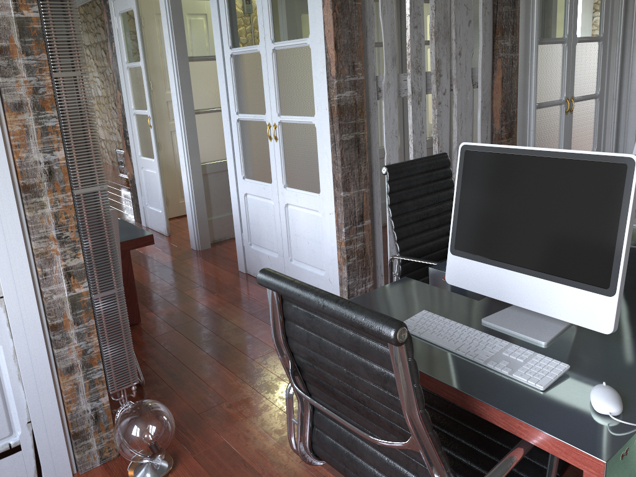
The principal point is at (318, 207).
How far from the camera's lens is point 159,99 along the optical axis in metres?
5.60

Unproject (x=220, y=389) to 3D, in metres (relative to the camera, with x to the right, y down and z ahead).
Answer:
(-0.46, 0.87, 2.63)

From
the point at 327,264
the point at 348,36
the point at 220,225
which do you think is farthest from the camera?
the point at 220,225

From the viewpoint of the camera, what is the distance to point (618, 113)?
168 inches

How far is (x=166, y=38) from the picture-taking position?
435 cm

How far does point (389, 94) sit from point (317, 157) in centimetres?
62

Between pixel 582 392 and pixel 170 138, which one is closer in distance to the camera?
pixel 582 392

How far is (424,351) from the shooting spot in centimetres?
140

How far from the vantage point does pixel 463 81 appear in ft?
10.2

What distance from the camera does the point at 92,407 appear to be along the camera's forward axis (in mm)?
2099

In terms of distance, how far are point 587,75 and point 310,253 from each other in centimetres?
244

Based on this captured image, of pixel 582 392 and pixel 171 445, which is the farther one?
pixel 171 445

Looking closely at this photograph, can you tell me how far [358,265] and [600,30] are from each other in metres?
2.77

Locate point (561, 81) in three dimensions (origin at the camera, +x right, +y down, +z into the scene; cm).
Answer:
(168, -87, 379)

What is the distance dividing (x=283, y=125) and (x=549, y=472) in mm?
2523

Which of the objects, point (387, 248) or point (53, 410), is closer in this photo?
point (53, 410)

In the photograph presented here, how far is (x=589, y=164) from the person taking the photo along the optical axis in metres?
1.29

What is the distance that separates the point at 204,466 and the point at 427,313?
1.15m

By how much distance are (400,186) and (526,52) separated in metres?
1.59

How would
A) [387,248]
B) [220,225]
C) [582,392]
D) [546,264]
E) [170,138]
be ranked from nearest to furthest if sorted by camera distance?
1. [582,392]
2. [546,264]
3. [387,248]
4. [220,225]
5. [170,138]

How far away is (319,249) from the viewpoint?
132 inches

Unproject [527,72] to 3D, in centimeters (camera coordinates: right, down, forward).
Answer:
(130, -84, 342)

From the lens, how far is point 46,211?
1.89m
